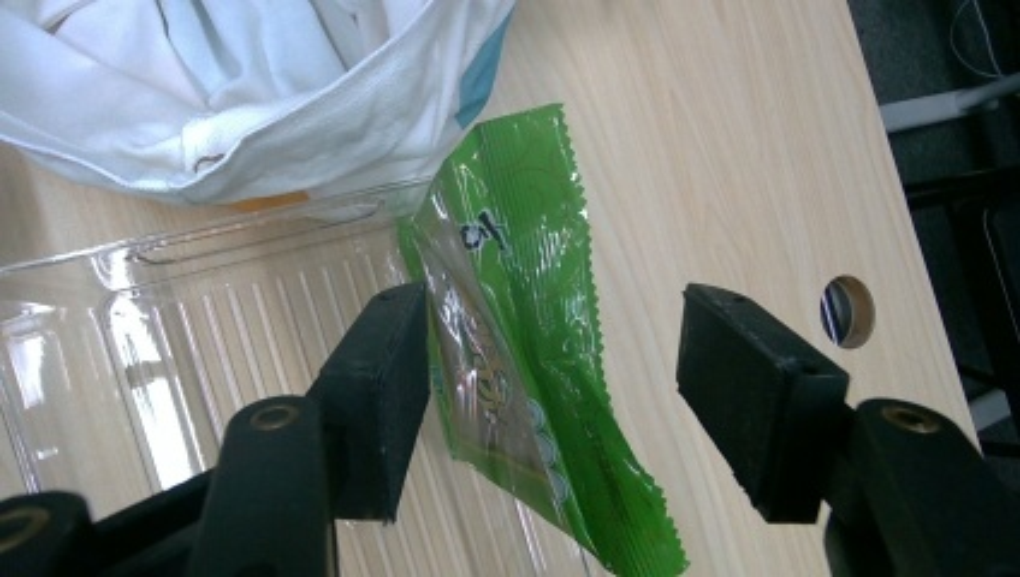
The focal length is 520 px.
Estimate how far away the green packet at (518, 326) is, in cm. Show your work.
Actual size ~ 10.4 cm
Edge pixels: (466, 137), (579, 543)
Size in the image = sqrt((579 - 466)**2 + (543 - 137)**2) = 421 px
Depth = focal length * actual size / size in the image = 520 * 10.4 / 421 = 12.8 cm
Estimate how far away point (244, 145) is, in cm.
14.6
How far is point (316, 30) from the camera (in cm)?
24.5
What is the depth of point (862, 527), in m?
0.061
